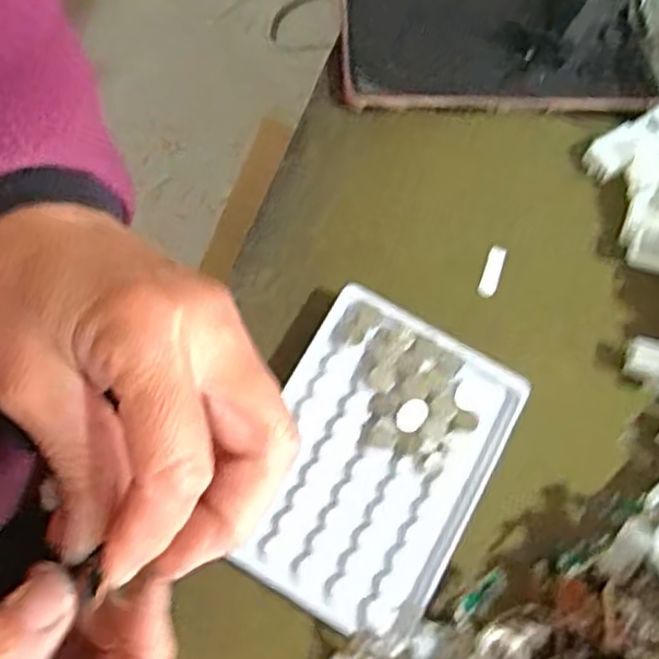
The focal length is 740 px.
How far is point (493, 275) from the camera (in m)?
0.36
